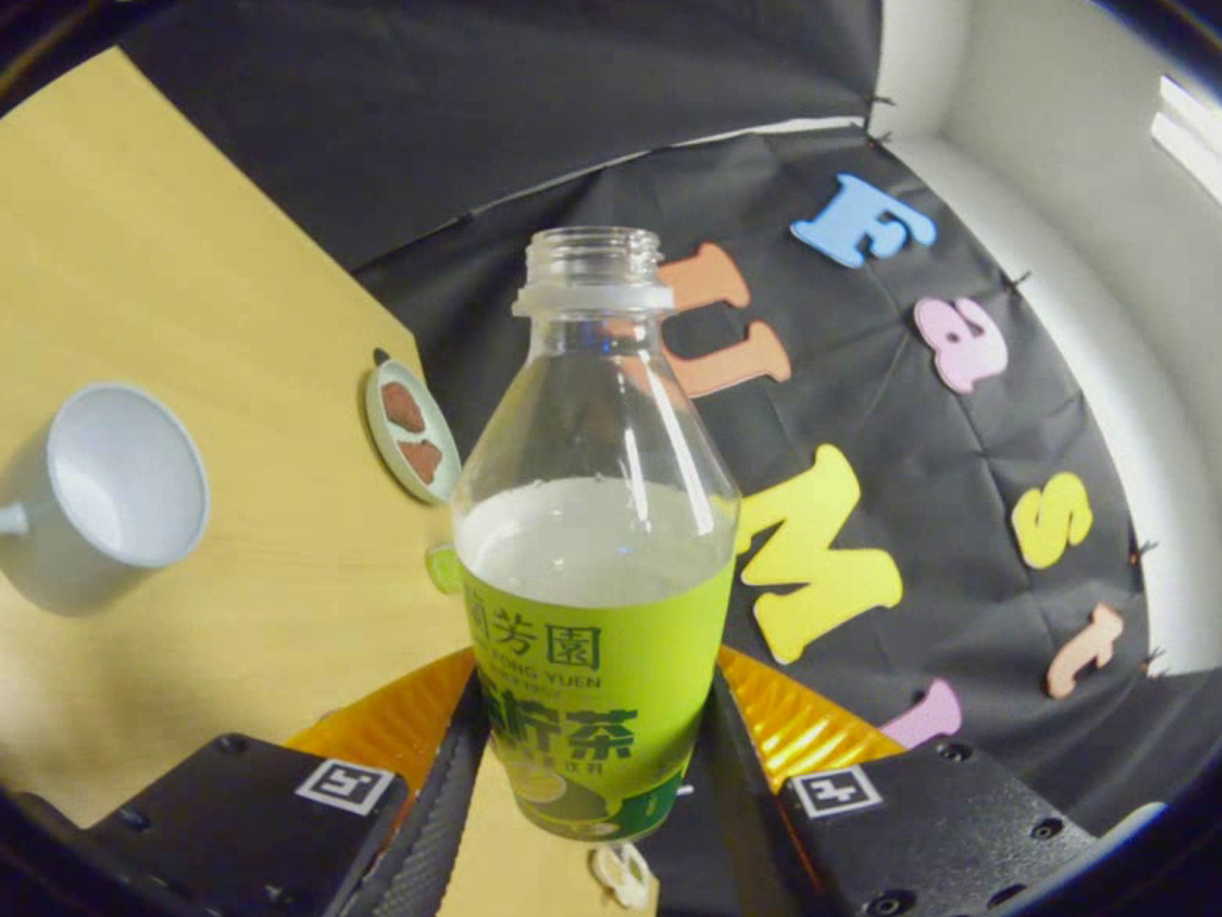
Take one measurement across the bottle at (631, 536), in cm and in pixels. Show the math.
True span ≈ 5.8 cm
Endpoints: (452, 517), (734, 548)
Apparent span = sqrt((734 - 452)^2 + (548 - 517)^2) = 284 px
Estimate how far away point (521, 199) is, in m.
0.90
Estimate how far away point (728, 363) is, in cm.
80.5
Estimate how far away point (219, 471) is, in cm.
29.2
